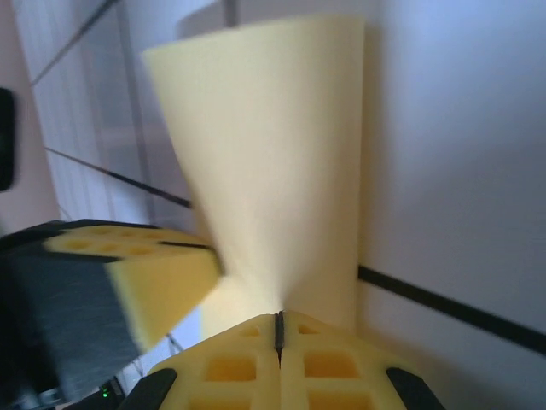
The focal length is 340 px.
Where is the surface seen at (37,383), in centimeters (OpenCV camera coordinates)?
(-8.8, 6.5, 12.5)

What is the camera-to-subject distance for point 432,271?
0.067 metres

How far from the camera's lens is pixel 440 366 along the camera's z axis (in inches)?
2.75

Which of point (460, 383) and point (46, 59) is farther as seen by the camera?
point (46, 59)

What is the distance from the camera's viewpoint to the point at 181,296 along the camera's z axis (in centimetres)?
12.5

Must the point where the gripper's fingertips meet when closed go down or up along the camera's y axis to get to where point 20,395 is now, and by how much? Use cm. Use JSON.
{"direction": "down", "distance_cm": 3.5}

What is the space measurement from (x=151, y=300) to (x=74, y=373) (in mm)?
39

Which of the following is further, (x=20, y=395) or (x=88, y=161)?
(x=88, y=161)

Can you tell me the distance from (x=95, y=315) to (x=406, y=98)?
11.5cm

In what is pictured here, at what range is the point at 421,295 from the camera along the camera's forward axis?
2.76 inches

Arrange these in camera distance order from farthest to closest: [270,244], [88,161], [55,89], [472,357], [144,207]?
[55,89], [88,161], [144,207], [270,244], [472,357]

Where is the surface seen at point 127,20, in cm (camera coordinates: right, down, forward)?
(-7.1, -9.3, 16.4)

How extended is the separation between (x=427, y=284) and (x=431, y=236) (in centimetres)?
1.0

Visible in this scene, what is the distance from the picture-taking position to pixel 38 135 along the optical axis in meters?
0.580

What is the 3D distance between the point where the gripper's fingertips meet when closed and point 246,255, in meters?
0.034

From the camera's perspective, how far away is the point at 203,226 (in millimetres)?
142

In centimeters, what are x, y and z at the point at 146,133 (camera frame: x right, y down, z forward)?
(-6.6, -3.9, 17.6)

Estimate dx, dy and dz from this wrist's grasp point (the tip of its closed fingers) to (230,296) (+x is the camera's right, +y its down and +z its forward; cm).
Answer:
(-1.9, 0.1, 4.3)

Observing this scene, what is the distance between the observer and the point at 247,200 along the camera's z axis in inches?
4.38

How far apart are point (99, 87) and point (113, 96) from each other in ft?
0.101

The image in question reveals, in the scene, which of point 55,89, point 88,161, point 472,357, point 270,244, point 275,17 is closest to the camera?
point 472,357

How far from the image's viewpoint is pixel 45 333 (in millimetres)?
117

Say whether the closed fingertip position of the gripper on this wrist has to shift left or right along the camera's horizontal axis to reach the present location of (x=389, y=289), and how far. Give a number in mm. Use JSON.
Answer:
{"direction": "right", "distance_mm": 24}

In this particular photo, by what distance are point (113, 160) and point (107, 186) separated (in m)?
0.040

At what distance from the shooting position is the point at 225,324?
5.70 inches

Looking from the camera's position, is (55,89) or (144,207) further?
(55,89)

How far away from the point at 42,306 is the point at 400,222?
11.9cm
